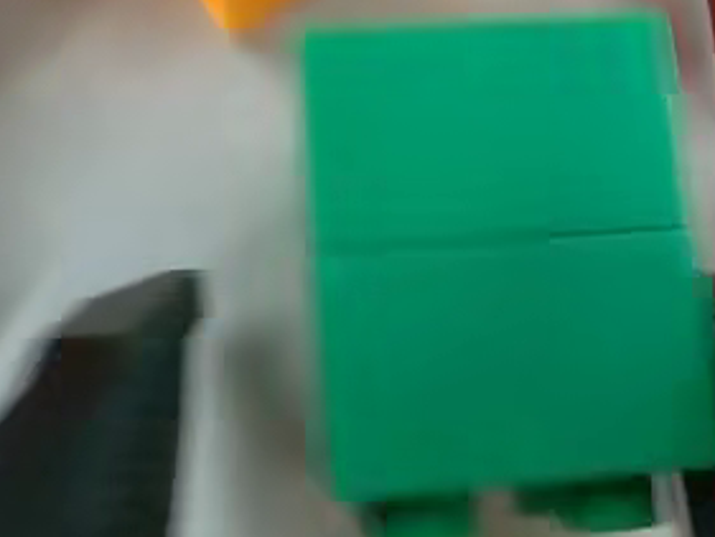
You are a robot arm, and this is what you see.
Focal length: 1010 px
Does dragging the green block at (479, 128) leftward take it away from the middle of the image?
no
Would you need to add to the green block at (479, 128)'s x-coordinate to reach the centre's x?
no
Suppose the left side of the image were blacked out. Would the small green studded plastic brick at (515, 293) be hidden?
no
